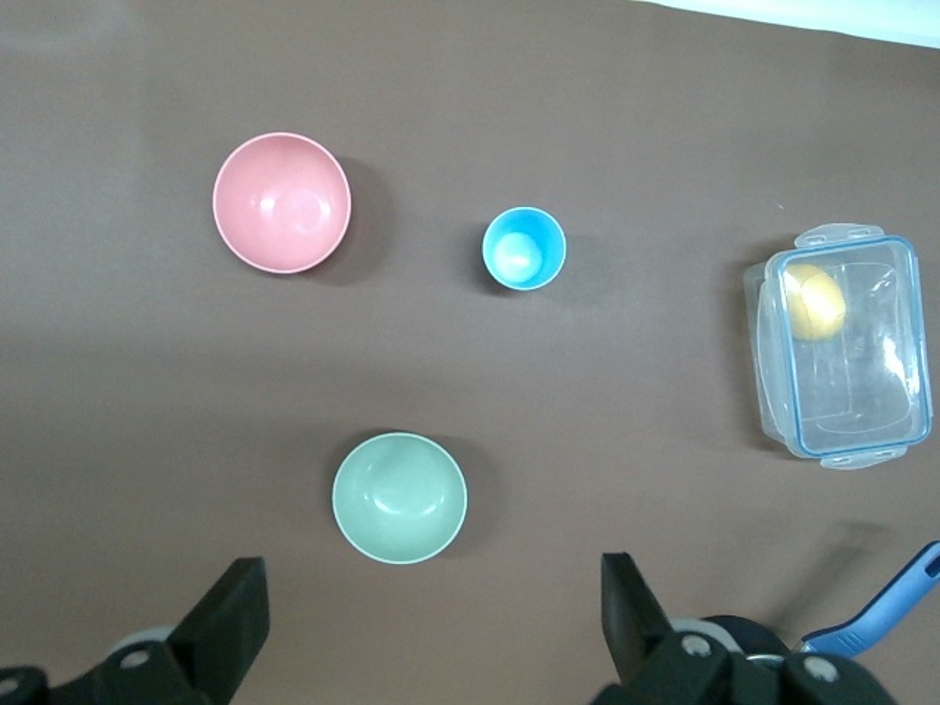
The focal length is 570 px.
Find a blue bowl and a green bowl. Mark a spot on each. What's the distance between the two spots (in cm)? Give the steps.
Blue bowl: at (523, 243), depth ≈ 59.8 cm
Green bowl: at (400, 488), depth ≈ 61.7 cm
Difference in the image plane ≈ 29.4 cm
Depth difference = 61.7 - 59.8 = 1.9 cm
Distance = √(difference in the image plane² + depth difference²) = √(29.4² + 1.9²) = 29.5 cm
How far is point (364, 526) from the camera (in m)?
0.602
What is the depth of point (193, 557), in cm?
62.5
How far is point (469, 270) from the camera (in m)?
0.609
